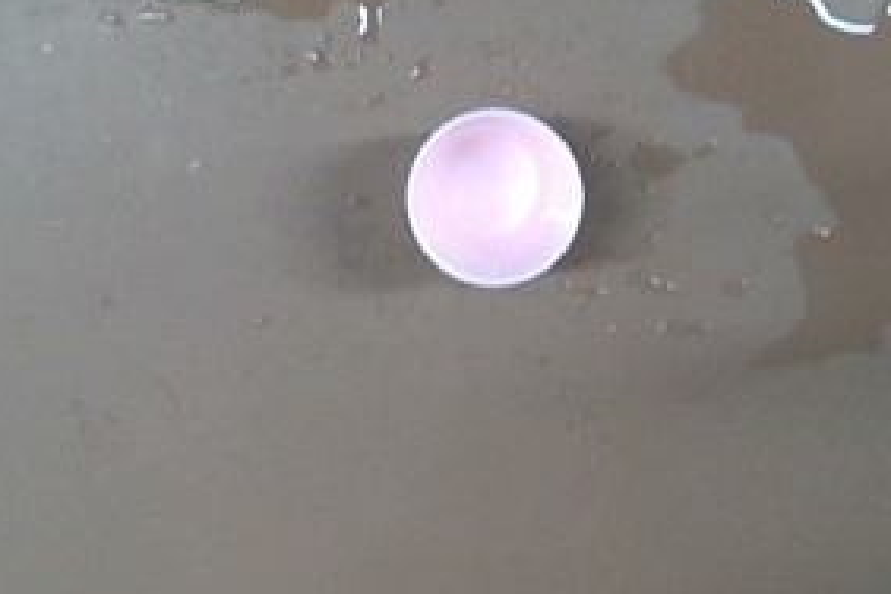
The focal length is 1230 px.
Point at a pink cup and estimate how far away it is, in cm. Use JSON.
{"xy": [497, 191], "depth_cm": 56.4}
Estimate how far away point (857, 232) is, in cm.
61.8
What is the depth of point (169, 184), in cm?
61.9
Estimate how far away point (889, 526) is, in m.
0.650
